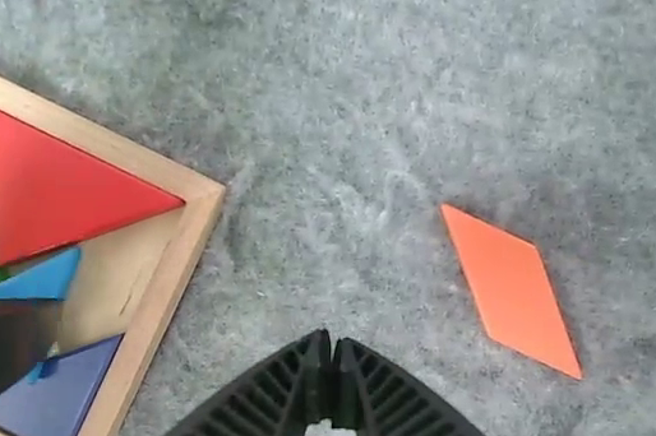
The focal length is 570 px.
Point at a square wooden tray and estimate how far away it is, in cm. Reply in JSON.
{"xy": [138, 267], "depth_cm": 20.4}
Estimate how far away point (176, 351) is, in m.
0.206
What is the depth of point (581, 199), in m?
0.198
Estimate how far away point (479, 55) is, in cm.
19.9
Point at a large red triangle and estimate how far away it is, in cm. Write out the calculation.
Pixel: (45, 195)
Endpoints: (12, 262), (69, 145)
Apparent size = √((69 - 12)² + (262 - 145)²) = 130 px
Physical size ≈ 4.5 cm
Distance = focal length · physical size / apparent size = 570 · 4.5 / 130 = 19.7 cm
